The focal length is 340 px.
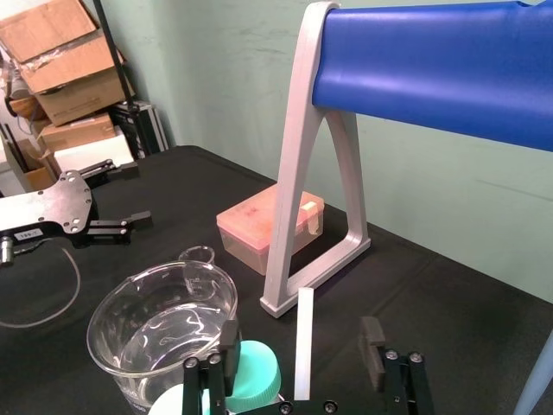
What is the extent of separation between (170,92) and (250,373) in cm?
147.0

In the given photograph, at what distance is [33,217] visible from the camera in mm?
318

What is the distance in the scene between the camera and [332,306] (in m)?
0.360

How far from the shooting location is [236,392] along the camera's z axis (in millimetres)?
165

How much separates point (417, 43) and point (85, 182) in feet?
1.108

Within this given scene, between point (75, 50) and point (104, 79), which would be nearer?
point (75, 50)

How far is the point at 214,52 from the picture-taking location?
3.490ft

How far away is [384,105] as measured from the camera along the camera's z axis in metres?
0.229

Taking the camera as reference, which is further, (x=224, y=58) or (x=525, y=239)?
(x=224, y=58)

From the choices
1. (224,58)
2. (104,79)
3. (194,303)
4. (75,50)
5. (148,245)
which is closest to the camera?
(194,303)

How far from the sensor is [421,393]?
14.1cm

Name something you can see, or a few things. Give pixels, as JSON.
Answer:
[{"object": "stirring rod", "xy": [302, 341]}]

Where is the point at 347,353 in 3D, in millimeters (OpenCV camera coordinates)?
(63, 129, 313)

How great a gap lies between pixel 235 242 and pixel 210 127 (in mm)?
988

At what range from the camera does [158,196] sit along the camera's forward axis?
23.68 inches

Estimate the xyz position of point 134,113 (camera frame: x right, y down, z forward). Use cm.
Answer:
(-43.8, -29.9, 101.8)

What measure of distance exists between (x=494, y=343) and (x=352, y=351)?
12.8 cm

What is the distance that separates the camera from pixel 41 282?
1.440 feet
